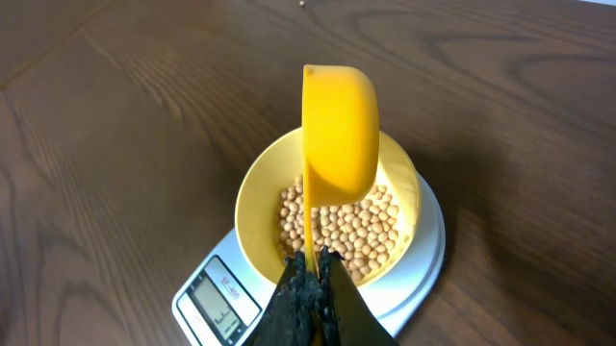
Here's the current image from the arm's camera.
### If you stretched a string from the surface at <570, 127> straight to the surface at <419, 132>, how long would it be?
[A] 0.270 m [B] 0.178 m [C] 0.117 m
[C]

### Tell me how much more distant the surface at <293, 79> is than the surface at <570, 127>.
[A] 0.200 m [B] 0.132 m
[B]

### How far from the camera would you say the surface at <535, 320> is?
[A] 0.199 m [B] 0.092 m [C] 0.292 m [D] 0.135 m
[A]

### Check whether the distance from the camera to the surface at <419, 132> exceeds 0.5 m.
[A] No [B] Yes
[A]

